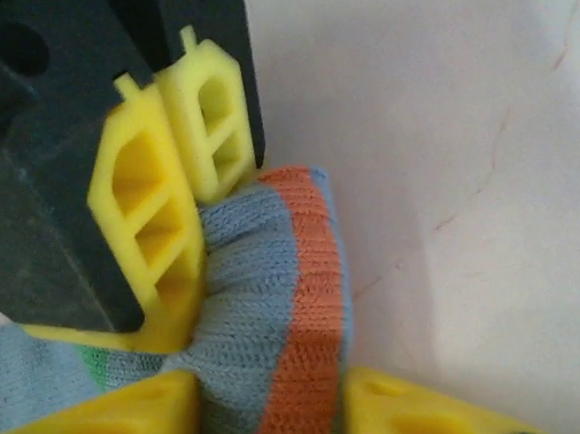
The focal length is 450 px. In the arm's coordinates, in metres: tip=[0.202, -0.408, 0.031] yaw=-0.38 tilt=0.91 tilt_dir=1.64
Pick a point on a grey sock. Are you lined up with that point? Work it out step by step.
Grey sock: pixel (248, 281)
Going straight down, the gripper lands at: (267, 391)
Error right in the picture ≈ 0.005 m (measured parallel to the ground, though from here the point appears left of the landing spot)
Error up in the picture ≈ 0.020 m
Picture right, in the arm's axes = (cos(yaw), sin(yaw)) = (cos(-0.38), sin(-0.38)) = (0.929, -0.371)
Picture up, in the arm's axes = (-sin(yaw), cos(yaw)) = (0.371, 0.929)
Move = error right * picture right + error up * picture up = 0.005 * (0.929, -0.371) + 0.020 * (0.371, 0.929) = (0.012, 0.017) m
Target = tip + move = (0.202, -0.408) + (0.012, 0.017) = (0.214, -0.391) m
Length of the move = sqrt(0.012^2 + 0.017^2) = 0.021 m
Lined up (within 0.02 m)? 0.021 >= 0.02, so no
